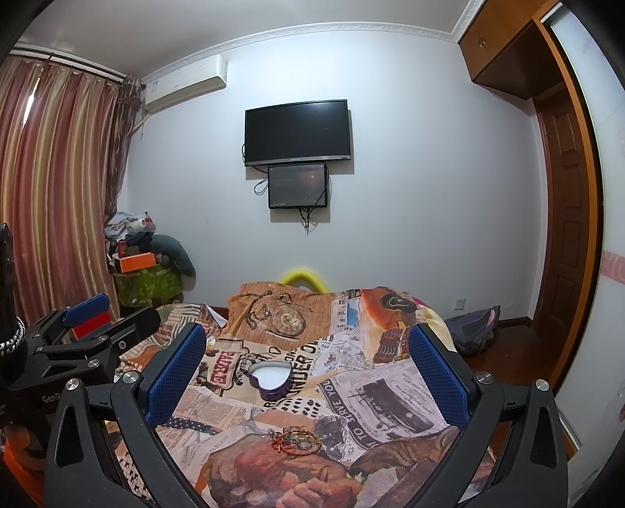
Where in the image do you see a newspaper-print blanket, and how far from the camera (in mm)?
(390, 390), 408 mm

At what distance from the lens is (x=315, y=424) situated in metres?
0.32

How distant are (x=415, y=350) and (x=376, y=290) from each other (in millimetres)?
918

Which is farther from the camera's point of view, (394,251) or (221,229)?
(221,229)

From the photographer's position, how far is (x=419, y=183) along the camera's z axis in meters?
1.43

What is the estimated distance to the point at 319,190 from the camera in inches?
58.64

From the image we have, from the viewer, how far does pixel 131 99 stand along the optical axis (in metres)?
1.45

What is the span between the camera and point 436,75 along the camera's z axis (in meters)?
1.22

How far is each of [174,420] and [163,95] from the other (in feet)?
7.44

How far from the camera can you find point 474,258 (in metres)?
1.45

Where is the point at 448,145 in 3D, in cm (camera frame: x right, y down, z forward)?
(100.0, -78.3, 133.2)

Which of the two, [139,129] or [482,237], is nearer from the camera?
[482,237]

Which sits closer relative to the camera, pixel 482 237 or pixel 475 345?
pixel 475 345

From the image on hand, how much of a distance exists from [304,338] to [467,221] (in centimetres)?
141.7

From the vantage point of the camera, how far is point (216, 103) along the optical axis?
5.057 feet

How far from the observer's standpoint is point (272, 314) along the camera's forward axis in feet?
2.73

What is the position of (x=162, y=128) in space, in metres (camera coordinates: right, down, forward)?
(-1.269, -1.158, 1.654)

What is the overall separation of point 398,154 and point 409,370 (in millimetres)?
1396
